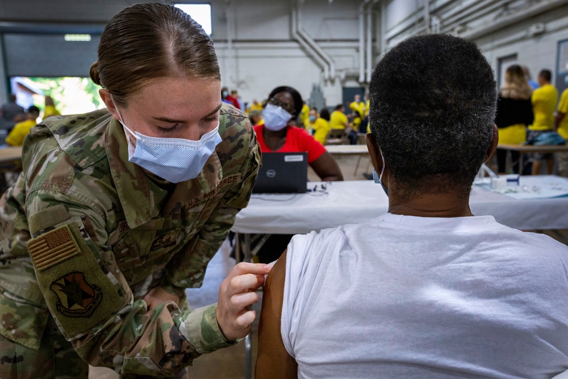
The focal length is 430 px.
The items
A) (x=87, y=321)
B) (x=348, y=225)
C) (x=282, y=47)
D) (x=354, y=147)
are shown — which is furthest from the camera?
(x=282, y=47)

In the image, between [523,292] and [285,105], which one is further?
[285,105]

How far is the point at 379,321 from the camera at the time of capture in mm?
628

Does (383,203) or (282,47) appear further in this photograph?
(282,47)

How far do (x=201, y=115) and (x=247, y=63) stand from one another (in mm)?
13434

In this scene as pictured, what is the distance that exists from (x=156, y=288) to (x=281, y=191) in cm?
110

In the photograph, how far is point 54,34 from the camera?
1238cm

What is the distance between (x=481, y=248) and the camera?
2.11ft

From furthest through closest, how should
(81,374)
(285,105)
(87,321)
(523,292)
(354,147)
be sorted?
1. (354,147)
2. (285,105)
3. (81,374)
4. (87,321)
5. (523,292)

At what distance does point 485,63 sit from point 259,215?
1458 millimetres

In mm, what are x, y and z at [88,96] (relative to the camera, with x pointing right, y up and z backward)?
(-5847, 2792, -12852)

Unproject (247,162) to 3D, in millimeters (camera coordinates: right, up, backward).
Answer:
(-108, 80, -1265)

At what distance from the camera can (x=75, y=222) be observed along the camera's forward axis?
2.81 feet

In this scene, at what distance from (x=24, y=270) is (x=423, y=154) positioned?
3.19ft

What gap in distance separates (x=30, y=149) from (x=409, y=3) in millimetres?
12170

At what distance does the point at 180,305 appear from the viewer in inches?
53.1

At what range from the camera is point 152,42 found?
848 millimetres

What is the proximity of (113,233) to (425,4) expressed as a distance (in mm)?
11194

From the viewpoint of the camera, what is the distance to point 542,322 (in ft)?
2.01

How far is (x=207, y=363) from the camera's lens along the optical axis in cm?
205

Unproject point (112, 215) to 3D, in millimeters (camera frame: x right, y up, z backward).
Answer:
(-387, -59, -969)

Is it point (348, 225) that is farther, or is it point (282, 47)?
point (282, 47)

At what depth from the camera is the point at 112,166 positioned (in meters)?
0.98
